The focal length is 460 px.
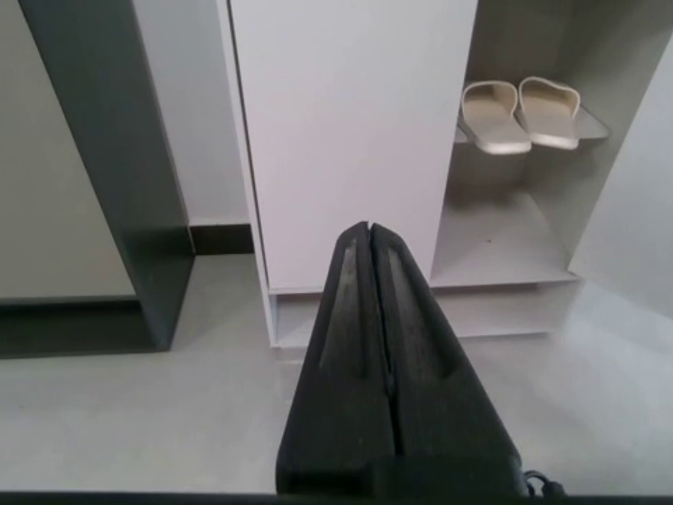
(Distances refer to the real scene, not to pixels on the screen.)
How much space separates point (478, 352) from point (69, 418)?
64.4 cm

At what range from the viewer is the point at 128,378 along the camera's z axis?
0.73 m

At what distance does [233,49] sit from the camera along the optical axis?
46.0cm

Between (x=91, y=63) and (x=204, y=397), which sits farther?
(x=204, y=397)

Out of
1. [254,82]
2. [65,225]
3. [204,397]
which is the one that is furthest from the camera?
[204,397]

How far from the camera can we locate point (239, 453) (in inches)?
25.55

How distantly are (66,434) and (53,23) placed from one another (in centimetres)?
54.4

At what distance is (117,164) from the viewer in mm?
599

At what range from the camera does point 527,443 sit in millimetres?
664

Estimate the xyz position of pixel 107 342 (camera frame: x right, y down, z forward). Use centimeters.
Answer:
(-36.7, 14.5, 74.0)

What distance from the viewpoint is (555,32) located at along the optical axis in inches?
28.97

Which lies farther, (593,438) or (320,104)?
(593,438)

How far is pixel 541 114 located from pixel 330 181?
29.6 cm

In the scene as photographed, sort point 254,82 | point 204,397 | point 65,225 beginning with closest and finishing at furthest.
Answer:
point 254,82, point 65,225, point 204,397

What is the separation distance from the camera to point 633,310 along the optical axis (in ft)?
2.72

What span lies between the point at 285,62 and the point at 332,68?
0.05 metres

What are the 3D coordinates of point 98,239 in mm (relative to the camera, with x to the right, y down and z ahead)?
(-308, -17, 599)

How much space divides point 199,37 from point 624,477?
87.4 cm

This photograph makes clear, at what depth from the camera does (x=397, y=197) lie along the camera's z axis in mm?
588

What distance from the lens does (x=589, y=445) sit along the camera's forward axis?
670 millimetres

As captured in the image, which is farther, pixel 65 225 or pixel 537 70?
pixel 537 70

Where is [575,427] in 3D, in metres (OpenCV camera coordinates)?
(0.353, 0.258, 0.689)

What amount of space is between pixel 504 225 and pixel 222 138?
1.646 ft
